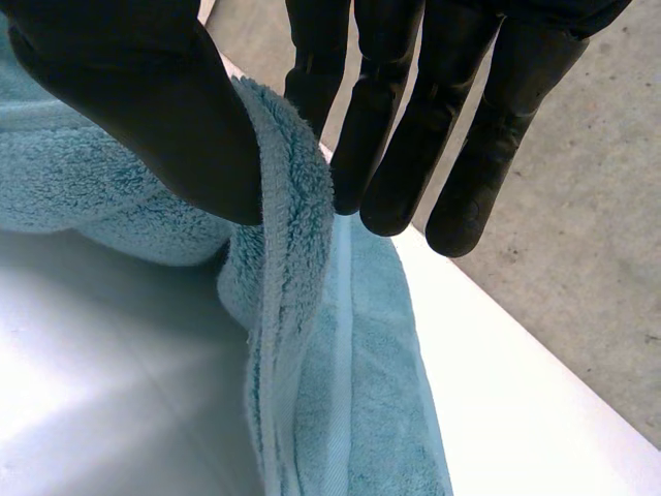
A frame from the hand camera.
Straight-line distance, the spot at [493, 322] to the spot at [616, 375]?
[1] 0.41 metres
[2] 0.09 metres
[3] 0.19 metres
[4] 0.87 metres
3
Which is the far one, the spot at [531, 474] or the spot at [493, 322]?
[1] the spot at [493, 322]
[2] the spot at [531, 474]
1
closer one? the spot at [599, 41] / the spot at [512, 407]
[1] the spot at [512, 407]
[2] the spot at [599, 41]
1
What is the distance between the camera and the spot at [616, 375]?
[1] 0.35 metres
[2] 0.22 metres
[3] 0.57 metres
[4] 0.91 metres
3
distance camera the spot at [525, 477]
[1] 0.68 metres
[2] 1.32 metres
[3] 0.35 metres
3
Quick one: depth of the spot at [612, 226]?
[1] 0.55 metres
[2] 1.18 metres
1
